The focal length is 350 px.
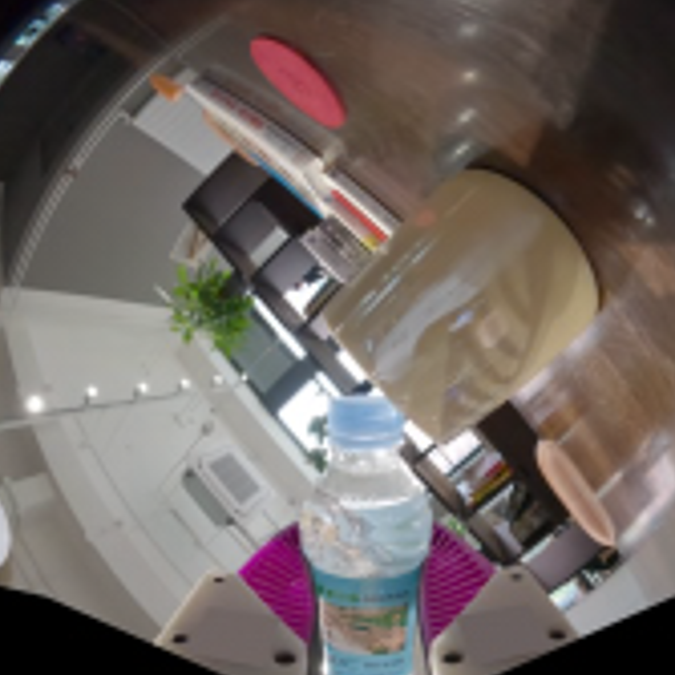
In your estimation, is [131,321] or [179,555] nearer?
[179,555]

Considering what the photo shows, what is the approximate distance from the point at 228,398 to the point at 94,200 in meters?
4.22

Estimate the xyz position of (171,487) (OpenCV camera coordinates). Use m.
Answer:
(-2.167, 1.838, 3.880)

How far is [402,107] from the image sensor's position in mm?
139

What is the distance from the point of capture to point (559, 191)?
0.320 ft

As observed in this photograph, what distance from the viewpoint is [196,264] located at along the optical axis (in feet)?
6.62

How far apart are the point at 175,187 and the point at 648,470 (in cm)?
444.2

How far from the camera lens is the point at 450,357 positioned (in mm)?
125

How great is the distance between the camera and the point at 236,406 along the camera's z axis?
603.3 cm

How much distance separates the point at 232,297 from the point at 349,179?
1633mm

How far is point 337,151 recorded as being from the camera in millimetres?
292

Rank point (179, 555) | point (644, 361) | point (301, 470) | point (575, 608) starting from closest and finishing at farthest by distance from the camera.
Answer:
1. point (644, 361)
2. point (575, 608)
3. point (179, 555)
4. point (301, 470)

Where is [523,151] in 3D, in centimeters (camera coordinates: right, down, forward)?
(6.2, -6.7, 9.8)

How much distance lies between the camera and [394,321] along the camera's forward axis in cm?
12.6

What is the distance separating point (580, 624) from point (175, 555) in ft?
13.24

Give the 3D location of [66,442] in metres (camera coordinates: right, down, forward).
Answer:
(-2.895, 0.979, 2.752)

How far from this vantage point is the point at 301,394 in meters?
6.31

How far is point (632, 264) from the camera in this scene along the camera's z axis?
85mm

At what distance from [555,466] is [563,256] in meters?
0.74

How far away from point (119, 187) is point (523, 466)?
4083 mm

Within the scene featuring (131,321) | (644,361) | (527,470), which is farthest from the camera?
(131,321)

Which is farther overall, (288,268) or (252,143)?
(288,268)
